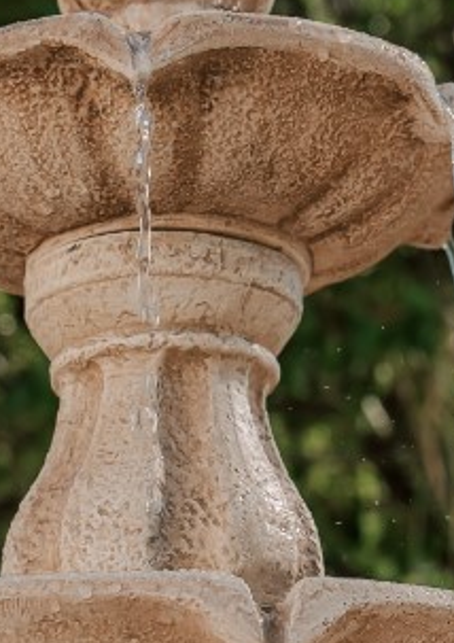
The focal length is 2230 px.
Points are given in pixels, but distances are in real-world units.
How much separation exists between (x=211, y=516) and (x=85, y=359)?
0.41 metres

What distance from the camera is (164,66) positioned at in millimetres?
3415

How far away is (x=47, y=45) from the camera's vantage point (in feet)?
11.3

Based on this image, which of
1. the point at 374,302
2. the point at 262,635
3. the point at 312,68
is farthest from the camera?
the point at 374,302

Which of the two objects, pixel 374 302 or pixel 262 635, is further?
pixel 374 302

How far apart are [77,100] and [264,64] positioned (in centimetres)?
30

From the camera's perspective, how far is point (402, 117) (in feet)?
12.0

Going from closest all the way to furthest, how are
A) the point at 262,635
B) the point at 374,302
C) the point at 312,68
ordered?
the point at 262,635, the point at 312,68, the point at 374,302

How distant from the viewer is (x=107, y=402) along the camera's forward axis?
12.0ft

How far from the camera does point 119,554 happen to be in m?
3.43

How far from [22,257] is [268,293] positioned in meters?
0.48

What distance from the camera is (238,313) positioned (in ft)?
12.2

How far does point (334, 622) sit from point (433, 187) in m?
1.18

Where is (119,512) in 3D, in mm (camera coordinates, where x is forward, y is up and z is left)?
(3477, -299, 167)

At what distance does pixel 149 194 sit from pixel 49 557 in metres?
0.61

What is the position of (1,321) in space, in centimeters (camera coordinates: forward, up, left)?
(785, 0, 80)

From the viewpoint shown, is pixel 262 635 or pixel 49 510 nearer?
pixel 262 635

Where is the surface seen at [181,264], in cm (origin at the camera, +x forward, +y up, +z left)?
(369, 9, 8)

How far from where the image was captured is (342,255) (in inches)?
159

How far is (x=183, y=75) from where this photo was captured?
11.4 ft

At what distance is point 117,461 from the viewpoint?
3549 mm

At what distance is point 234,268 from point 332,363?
3438 millimetres

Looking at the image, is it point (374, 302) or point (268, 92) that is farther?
point (374, 302)
